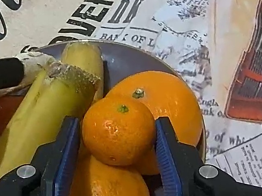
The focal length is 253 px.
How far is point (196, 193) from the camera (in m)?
0.071
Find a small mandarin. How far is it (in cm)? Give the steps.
Pixel: (118, 131)
Edges: (85, 115), (152, 146)
Apparent size = √((152 - 85)² + (146 - 115)²) = 74 px
Real size ≈ 3.4 cm
Distance = focal length × real size / apparent size = 253 × 3.4 / 74 = 11.6 cm
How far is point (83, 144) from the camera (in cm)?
11.9
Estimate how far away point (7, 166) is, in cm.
11.7
